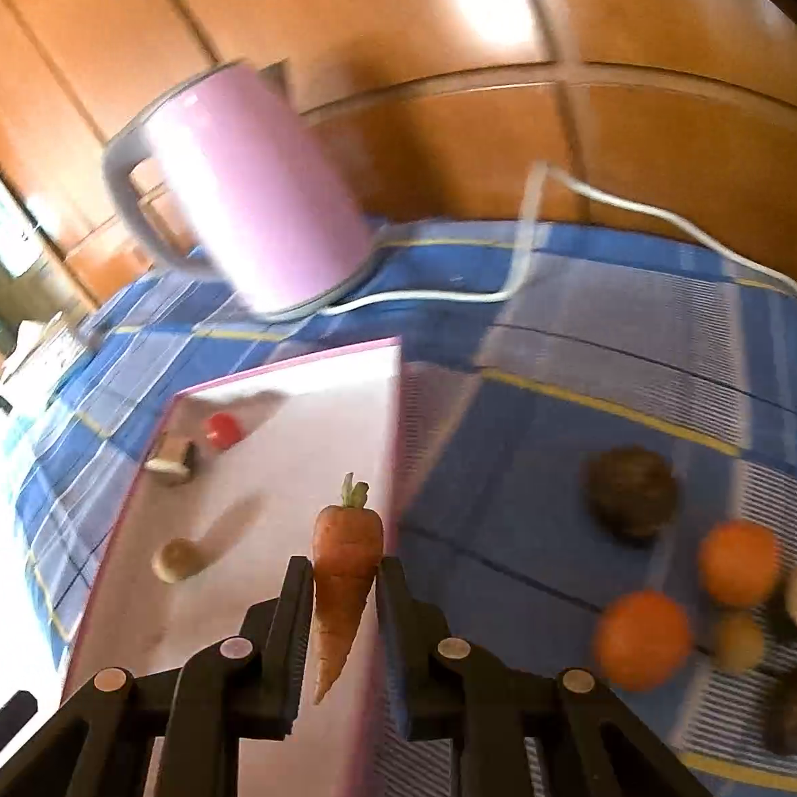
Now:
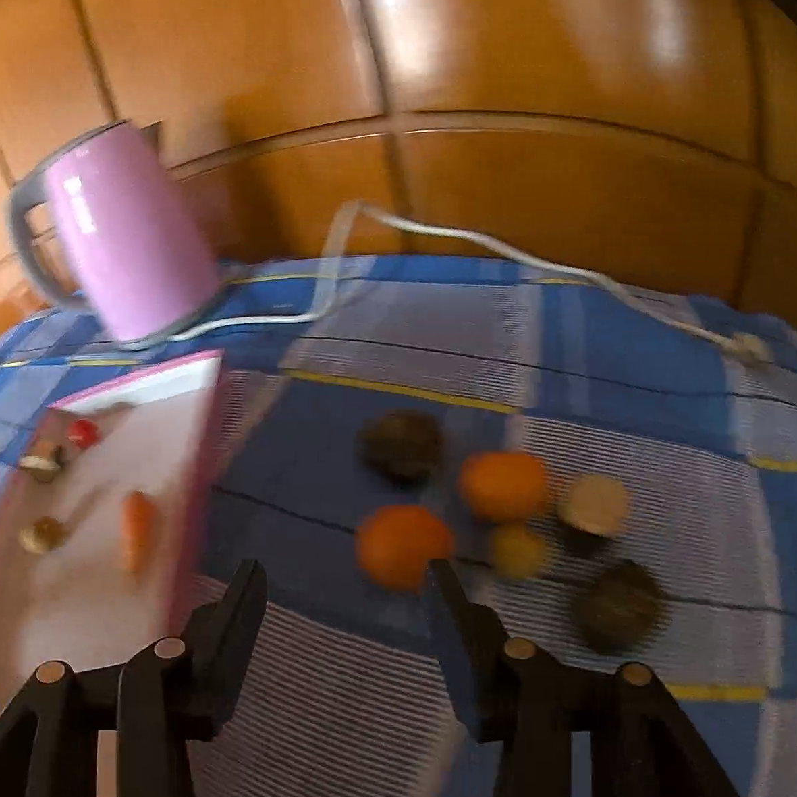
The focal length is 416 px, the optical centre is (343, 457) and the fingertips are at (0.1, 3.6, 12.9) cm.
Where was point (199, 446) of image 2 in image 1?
[382, 459]
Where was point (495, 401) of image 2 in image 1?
[716, 436]
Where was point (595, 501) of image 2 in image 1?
out of view
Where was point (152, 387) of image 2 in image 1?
[309, 376]
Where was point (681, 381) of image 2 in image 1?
out of view
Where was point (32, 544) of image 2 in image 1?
[163, 573]
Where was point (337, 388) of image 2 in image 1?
[543, 399]
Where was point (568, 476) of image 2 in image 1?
[781, 543]
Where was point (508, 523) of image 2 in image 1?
[741, 611]
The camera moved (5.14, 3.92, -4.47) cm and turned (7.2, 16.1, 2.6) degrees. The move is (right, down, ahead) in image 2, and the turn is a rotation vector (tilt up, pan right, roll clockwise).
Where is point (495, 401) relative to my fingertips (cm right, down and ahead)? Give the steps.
In image 1: (716, 436)
Lens distortion: too large to triangulate
Depth ~ 24.9 cm
Right of the camera ~ 9.6 cm
Down from the camera ~ -3.6 cm
Offset = (right, down, depth) - fingertips = (9.6, -3.6, 24.9) - (0.1, 3.6, 12.9) = (9.5, -7.2, 12.0) cm
Between the fingers? no
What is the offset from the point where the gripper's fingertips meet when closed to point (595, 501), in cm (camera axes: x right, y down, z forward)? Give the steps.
In image 1: out of view, so can't triangulate
Depth ~ 16.5 cm
Right of the camera ~ 11.6 cm
Down from the camera ~ 2.0 cm
Offset = (right, down, depth) - fingertips = (11.6, 2.0, 16.5) - (0.1, 3.6, 12.9) = (11.5, -1.6, 3.6) cm
Between the fingers? no
